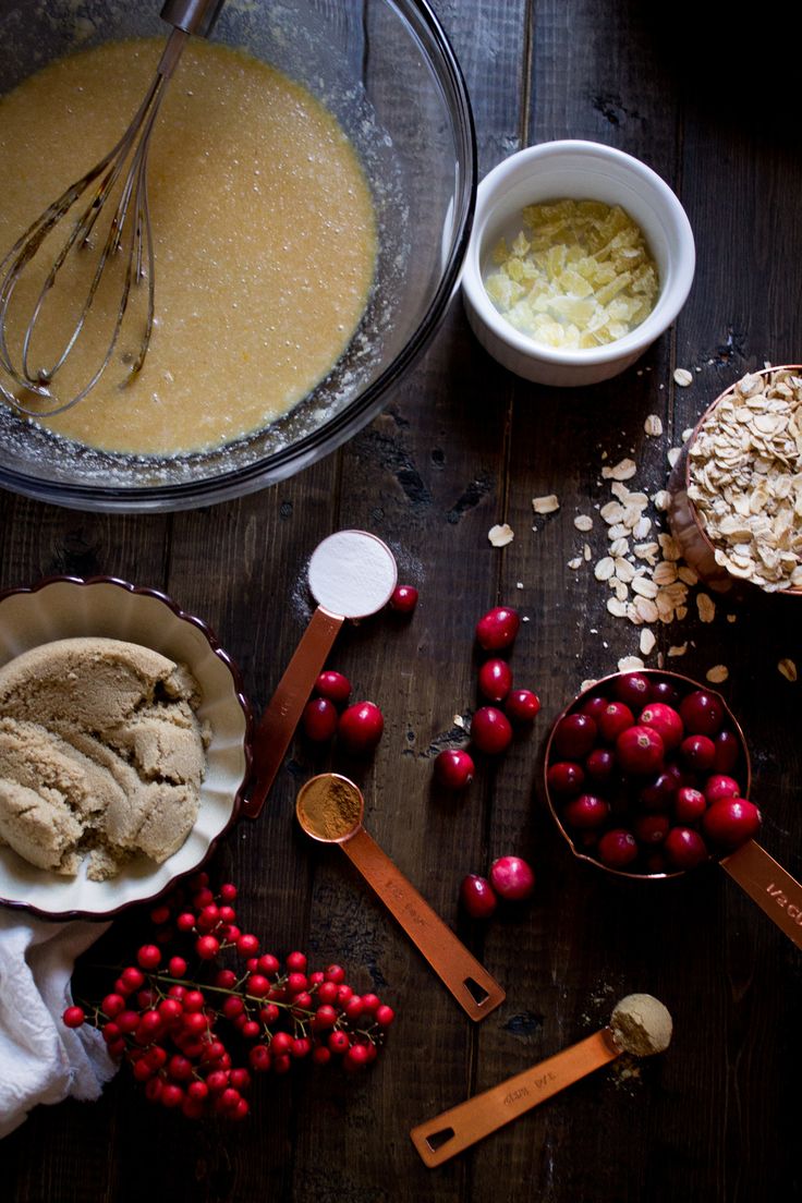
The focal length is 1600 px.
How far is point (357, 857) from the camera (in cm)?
64.9
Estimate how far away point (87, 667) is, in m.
0.614
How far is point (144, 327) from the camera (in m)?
0.621
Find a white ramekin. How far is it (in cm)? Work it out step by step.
Pixel: (578, 184)
Opposite edges: (538, 381), (606, 146)
Size in pixels = sqrt((606 - 538)**2 + (381 - 146)**2) = 245 px
Real size ~ 9.9 cm
Depth = focal length * real size / size in pixels = 1600 * 9.9 / 245 = 64.7 cm
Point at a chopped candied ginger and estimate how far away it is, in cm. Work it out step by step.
Pixel: (573, 275)
Opposite edges: (485, 279), (657, 270)
Size in pixels = sqrt((657 - 485)**2 + (279 - 270)**2) = 172 px
Real size ~ 7.1 cm
Depth = focal length * real size / size in pixels = 1600 * 7.1 / 172 = 66.0 cm
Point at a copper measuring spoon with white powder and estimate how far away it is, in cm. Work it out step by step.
Pixel: (337, 598)
Opposite edges: (243, 810), (368, 533)
Size in pixels = sqrt((368 - 243)**2 + (810 - 533)**2) = 304 px
Real size ~ 12.4 cm
Depth = focal length * real size / size in pixels = 1600 * 12.4 / 304 = 65.3 cm
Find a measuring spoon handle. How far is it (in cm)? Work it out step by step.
Pixel: (289, 704)
Opposite edges: (245, 812), (327, 610)
Size in pixels = sqrt((327 - 245)**2 + (812 - 610)**2) = 218 px
Real size ~ 8.9 cm
Depth = focal length * real size / size in pixels = 1600 * 8.9 / 218 = 65.3 cm
